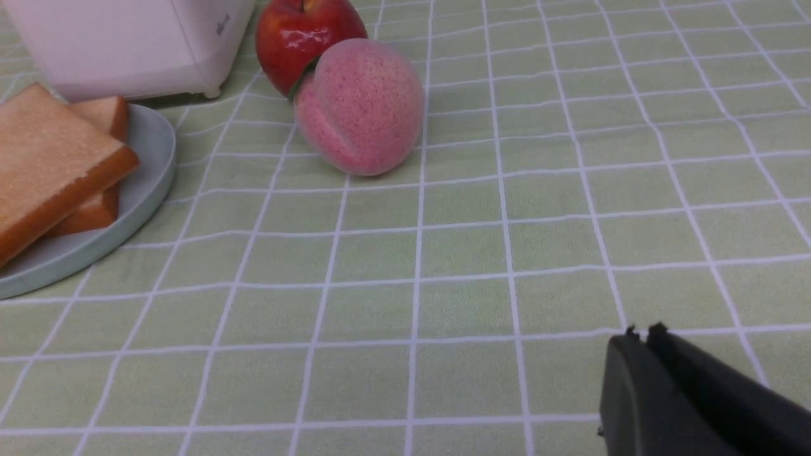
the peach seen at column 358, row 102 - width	7.2 centimetres.
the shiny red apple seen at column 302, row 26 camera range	39.0 centimetres.
